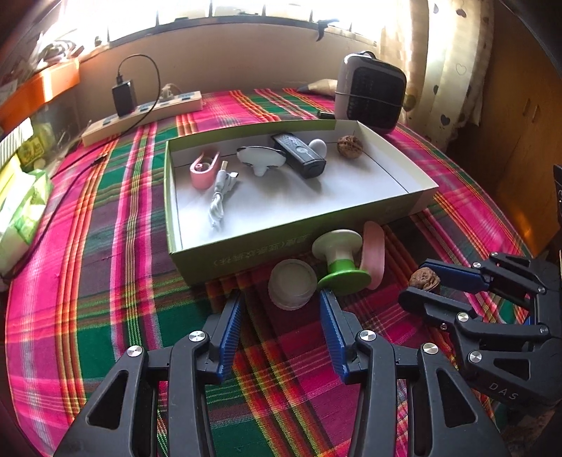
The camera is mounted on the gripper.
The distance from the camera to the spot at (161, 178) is 19.3 cm.
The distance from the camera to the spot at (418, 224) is 18.5 cm.
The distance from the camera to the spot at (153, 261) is 13.5 cm.
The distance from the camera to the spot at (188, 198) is 17.3 cm.
